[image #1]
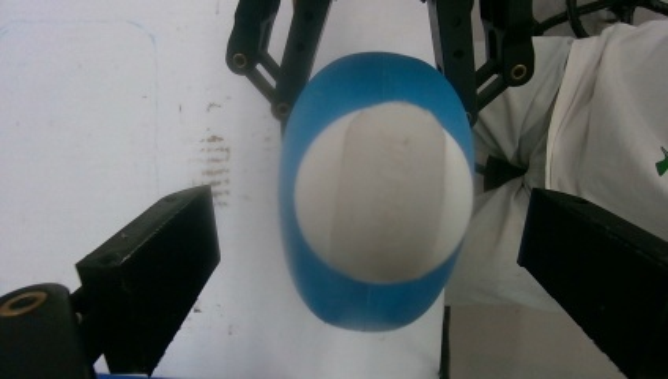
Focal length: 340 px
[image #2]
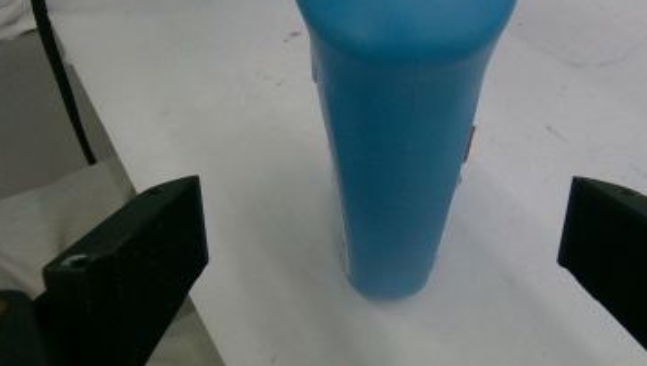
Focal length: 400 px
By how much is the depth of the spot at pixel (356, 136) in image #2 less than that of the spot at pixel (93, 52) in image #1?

24.7 centimetres

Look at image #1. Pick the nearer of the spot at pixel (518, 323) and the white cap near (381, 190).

The white cap near (381, 190)

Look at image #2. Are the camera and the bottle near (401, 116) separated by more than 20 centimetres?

No

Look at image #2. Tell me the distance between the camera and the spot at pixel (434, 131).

9.6 centimetres

